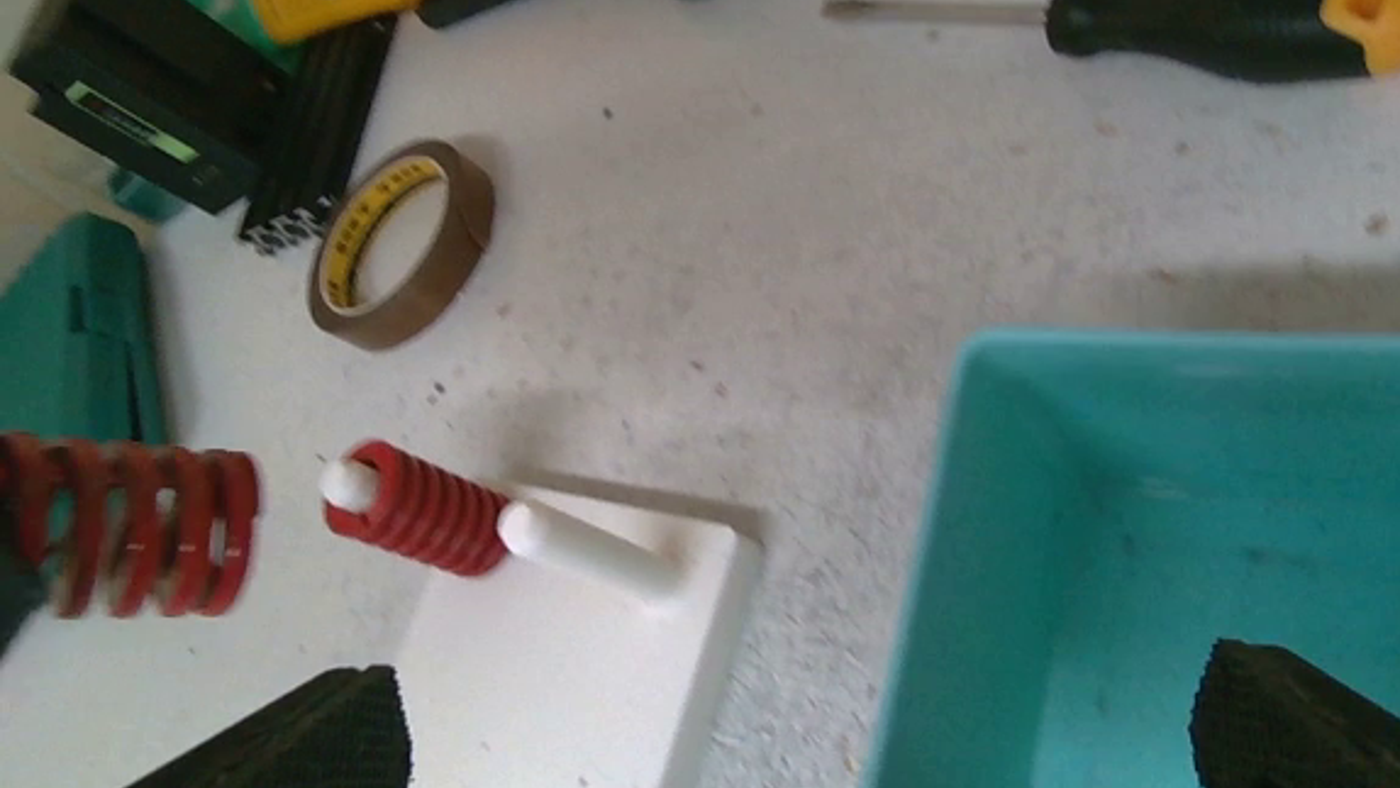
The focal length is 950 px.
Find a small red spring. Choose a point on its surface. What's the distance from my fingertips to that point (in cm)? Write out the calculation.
Where the fingertips would meet: pixel (782, 703), depth ≈ 9.6 cm
Small red spring: pixel (132, 525), depth ≈ 14.5 cm
Forward = object depth - fingertip depth = 14.5 - 9.6 = 4.9 cm
Right of the fingertips ≈ -10.0 cm
Down from the fingertips ≈ -1.0 cm
Distance = sqrt(forward^2 + right^2 + down^2) = sqrt(4.9^2 + (-10.0)^2 + (-1.0)^2) = 11.2 cm
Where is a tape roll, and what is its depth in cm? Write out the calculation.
Pixel: (386, 320)
Opposite edges: (346, 341), (457, 151)
Apparent size = sqrt((457 - 346)^2 + (341 - 151)^2) = 220 px
Physical size ≈ 9.5 cm
Distance = focal length * physical size / apparent size = 950 * 9.5 / 220 = 41.0 cm
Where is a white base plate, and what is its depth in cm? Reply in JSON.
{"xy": [562, 691], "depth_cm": 27.3}
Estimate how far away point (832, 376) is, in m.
0.29
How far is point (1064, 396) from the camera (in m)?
0.19
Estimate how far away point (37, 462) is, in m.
0.14
